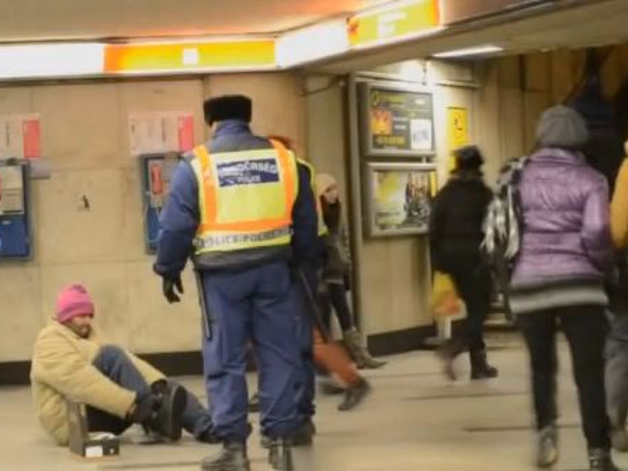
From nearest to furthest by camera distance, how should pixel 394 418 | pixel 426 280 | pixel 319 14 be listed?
pixel 394 418, pixel 319 14, pixel 426 280

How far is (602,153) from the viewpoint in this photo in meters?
6.85

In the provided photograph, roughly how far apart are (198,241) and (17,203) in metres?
5.00

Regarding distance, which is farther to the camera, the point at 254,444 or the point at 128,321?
the point at 128,321

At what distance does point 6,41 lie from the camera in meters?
10.8

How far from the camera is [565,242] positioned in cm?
602

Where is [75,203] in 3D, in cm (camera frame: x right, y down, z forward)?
(-179, -24, 1113)

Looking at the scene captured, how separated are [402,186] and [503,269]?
6.05 meters

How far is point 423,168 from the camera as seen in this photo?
12.6 m

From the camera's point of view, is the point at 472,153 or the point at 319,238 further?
the point at 472,153

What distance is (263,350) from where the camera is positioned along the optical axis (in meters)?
6.37

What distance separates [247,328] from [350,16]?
405cm

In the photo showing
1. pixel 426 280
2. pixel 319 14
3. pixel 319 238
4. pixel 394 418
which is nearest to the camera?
pixel 319 238

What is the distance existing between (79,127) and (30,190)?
596 mm

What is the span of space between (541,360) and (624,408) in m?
0.83

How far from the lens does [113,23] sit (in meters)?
10.0

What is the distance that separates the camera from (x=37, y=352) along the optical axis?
7.76 metres

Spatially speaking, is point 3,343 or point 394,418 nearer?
point 394,418

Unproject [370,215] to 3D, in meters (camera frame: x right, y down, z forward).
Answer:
(0.45, -0.16, 11.78)

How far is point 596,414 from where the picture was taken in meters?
6.02

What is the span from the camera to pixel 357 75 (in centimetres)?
1170

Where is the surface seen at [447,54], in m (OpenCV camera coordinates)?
(1.11, -1.50, 12.32)

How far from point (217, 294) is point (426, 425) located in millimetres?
2208
